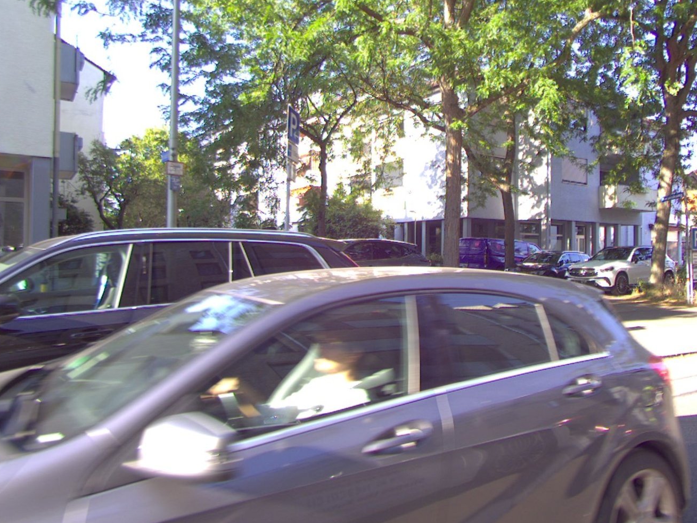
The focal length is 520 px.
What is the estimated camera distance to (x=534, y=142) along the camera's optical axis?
2192 centimetres

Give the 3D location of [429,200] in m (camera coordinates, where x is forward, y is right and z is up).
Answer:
(28.01, 4.41, 3.17)

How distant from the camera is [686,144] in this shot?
1970 cm

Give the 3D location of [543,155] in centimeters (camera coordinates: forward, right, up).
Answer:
(2596, 989, 516)

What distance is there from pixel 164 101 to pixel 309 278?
5.97 metres

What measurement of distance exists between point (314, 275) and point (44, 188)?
9523 mm

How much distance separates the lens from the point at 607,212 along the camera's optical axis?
29.0 metres

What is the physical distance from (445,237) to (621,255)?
355 inches

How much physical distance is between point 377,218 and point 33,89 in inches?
803

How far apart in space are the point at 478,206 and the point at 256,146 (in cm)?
1873

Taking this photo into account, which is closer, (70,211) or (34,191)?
(34,191)

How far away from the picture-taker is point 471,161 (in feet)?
70.7

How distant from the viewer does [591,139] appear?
24.6 m

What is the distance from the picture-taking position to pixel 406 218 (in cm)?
3006

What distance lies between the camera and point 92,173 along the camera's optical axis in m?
26.7

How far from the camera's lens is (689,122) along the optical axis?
19625 millimetres

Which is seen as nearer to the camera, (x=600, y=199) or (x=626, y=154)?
(x=626, y=154)

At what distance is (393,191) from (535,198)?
26.6ft

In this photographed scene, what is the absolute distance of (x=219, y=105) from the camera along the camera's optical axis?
25.9 ft

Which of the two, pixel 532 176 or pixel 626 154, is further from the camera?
pixel 532 176

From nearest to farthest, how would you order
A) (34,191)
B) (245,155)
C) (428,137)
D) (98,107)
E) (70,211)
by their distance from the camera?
(34,191) < (245,155) < (70,211) < (428,137) < (98,107)

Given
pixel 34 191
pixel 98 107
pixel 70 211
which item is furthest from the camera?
pixel 98 107

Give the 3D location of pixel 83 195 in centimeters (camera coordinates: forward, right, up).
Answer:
(2667, -1317, 317)
